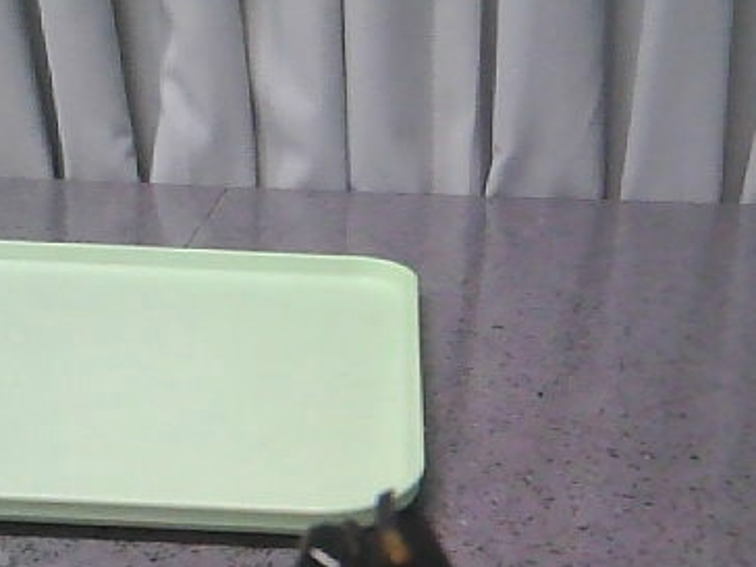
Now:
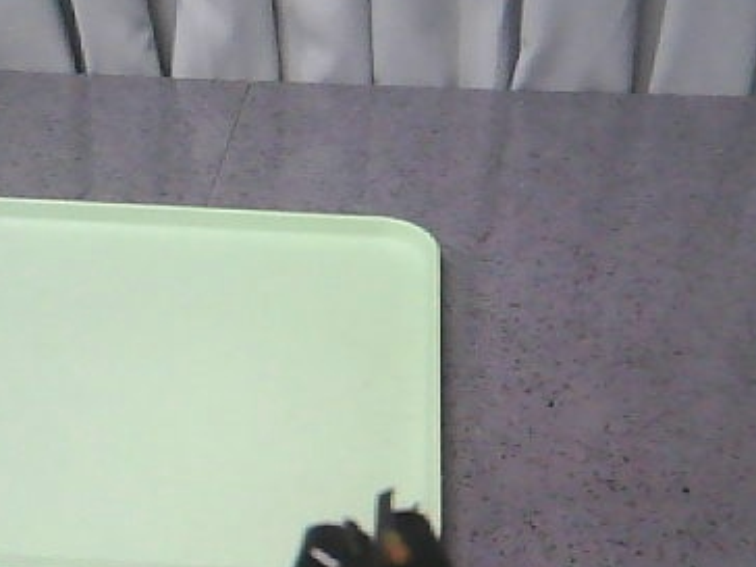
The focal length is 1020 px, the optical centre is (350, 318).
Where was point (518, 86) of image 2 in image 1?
[492, 190]
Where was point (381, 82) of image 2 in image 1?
[357, 186]
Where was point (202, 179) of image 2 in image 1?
[175, 243]
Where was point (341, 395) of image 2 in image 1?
[314, 383]
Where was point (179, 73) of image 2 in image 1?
[157, 178]
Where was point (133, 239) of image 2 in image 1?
[99, 276]
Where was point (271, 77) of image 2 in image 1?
[248, 183]
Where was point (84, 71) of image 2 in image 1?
[62, 177]
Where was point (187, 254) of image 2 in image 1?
[155, 286]
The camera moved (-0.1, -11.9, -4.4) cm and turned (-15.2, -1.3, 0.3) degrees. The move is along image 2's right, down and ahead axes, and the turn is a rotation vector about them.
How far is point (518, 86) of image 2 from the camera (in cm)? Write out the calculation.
Match in image 1: (492, 190)
Lens distortion: small
With the camera's turn undone = (492, 190) rotated by (15.2, 1.3, -0.3) degrees = (526, -103)
Parallax in y = -103 - 86 = -189 px
Pixels from centre = -103 - 318 = -421 px
Depth = (focal length * move down - pixels from centre * move ahead) / parallax = (1020 * (-11.9) - (-421) * (-4.4)) / (-189) = (-12138 - 1852.4) / (-189) = -13990.4 / (-189) = 74.0 cm
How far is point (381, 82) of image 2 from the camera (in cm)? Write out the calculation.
Match in image 1: (357, 186)
Lens distortion: small
With the camera's turn undone = (357, 186) rotated by (15.2, 1.3, -0.3) degrees = (380, -106)
Parallax in y = -106 - 82 = -188 px
Pixels from centre = -106 - 318 = -424 px
Depth = (focal length * move down - pixels from centre * move ahead) / parallax = (1020 * (-11.9) - (-424) * (-4.4)) / (-188) = (-12138 - 1865.6) / (-188) = -14003.6 / (-188) = 74.5 cm
